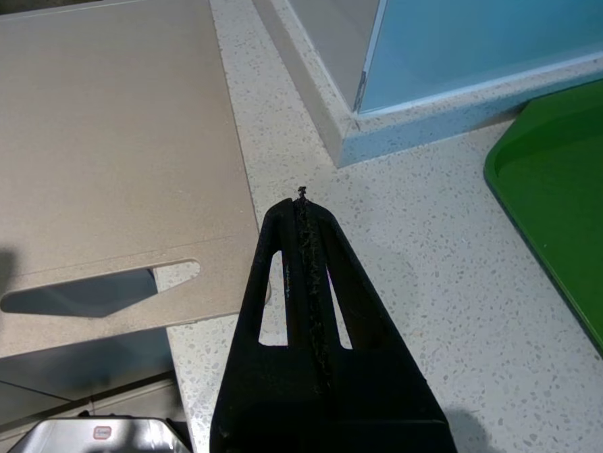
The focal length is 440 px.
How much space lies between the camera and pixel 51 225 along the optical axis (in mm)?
337

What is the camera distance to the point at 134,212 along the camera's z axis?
348 mm

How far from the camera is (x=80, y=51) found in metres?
0.424

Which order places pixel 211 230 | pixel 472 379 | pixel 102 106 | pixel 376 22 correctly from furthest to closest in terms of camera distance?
pixel 102 106, pixel 211 230, pixel 472 379, pixel 376 22

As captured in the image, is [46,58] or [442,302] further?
[46,58]

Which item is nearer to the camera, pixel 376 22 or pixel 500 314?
pixel 376 22

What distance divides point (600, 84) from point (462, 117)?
0.130 metres

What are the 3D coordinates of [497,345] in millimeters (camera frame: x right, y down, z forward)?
(139, 85, 323)

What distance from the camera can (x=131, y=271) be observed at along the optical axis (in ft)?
1.058

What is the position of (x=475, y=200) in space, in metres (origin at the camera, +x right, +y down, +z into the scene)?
(0.144, -0.022, 0.379)

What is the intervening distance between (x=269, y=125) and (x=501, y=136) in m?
0.202

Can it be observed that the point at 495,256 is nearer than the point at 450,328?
No

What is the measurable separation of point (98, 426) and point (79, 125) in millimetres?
695

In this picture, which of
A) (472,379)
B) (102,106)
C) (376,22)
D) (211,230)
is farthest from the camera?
(102,106)

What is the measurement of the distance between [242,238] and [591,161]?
0.312 meters

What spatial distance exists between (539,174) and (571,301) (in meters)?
0.117

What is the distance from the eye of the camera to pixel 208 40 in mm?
442

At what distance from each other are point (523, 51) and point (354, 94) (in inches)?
5.52

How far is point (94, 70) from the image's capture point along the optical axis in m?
0.414

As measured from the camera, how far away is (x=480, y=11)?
302 millimetres

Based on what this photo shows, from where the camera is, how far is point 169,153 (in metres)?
0.378

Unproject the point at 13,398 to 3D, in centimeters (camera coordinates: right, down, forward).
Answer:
(-55.3, 33.1, 76.6)

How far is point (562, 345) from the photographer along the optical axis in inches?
12.86
